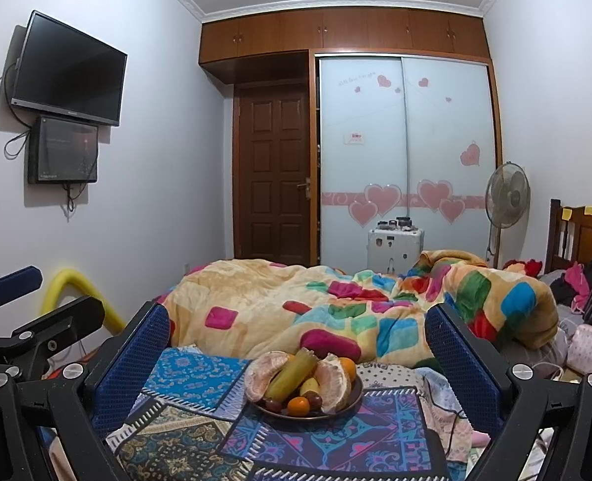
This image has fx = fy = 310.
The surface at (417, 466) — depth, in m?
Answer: 0.286
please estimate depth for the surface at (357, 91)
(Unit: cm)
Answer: 218.5
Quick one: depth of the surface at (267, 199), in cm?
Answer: 305.6
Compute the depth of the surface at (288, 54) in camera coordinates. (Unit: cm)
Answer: 224.6
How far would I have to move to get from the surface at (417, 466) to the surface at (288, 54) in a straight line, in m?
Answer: 2.700
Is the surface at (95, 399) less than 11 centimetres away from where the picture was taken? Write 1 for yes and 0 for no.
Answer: 1
